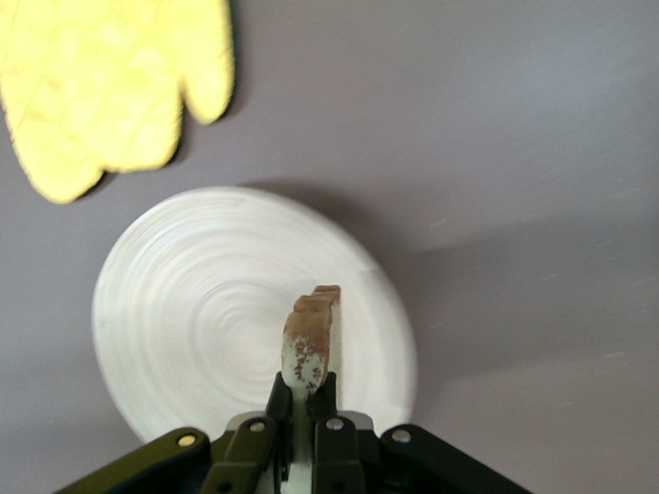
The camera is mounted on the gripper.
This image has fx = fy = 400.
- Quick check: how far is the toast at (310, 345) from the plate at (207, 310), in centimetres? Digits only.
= 26.8
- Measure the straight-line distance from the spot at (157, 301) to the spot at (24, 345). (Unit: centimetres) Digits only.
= 22.3
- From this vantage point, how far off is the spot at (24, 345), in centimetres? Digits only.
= 46.6
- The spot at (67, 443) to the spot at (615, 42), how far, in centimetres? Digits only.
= 67.3
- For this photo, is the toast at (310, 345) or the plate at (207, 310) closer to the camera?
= toast
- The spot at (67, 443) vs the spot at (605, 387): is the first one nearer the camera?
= no
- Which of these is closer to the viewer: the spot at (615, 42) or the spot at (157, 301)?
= spot at (615, 42)
